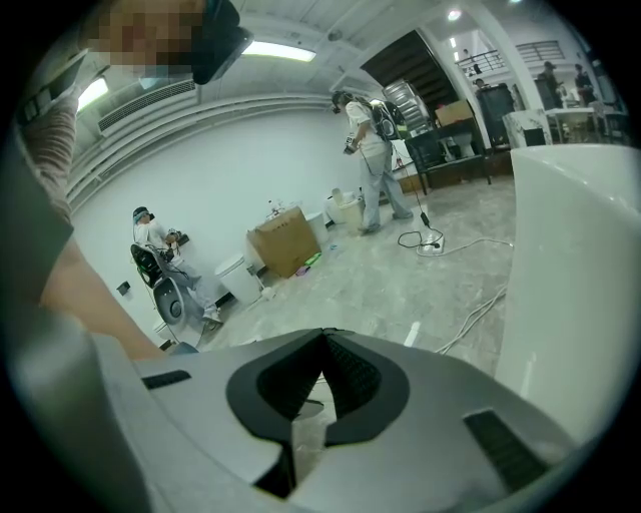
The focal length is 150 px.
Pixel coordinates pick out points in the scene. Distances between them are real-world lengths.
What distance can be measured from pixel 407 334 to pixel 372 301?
0.285 meters

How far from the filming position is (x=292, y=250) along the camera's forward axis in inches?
65.01

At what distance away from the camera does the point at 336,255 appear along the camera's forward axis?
1.592 meters

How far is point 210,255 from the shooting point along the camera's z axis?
1.823m

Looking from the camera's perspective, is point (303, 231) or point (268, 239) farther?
point (303, 231)

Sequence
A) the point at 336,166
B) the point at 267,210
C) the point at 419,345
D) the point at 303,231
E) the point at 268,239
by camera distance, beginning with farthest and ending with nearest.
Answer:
the point at 336,166 → the point at 267,210 → the point at 303,231 → the point at 268,239 → the point at 419,345

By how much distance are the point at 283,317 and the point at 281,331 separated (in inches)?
5.39

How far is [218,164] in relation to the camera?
5.796 ft

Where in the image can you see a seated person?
(152, 235)

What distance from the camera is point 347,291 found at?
3.278 feet

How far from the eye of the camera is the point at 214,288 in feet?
6.091

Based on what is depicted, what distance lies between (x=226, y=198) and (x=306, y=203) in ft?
4.304

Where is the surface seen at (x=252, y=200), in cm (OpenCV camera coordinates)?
(-103.0, -79.3, 209.9)

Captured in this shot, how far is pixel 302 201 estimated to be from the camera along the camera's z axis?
8.019ft

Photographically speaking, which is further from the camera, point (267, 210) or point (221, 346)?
point (267, 210)

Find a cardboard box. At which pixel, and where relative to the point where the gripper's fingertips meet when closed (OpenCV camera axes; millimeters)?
[285, 240], offset (-374, -188, 1494)

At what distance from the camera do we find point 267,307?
1297 mm

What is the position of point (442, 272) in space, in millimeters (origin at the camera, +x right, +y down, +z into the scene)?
(667, 102, 702)

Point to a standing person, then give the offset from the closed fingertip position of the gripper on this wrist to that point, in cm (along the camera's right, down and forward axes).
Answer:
(371, 160), offset (48.4, -94.3, 117.5)

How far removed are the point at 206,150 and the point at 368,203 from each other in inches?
93.44
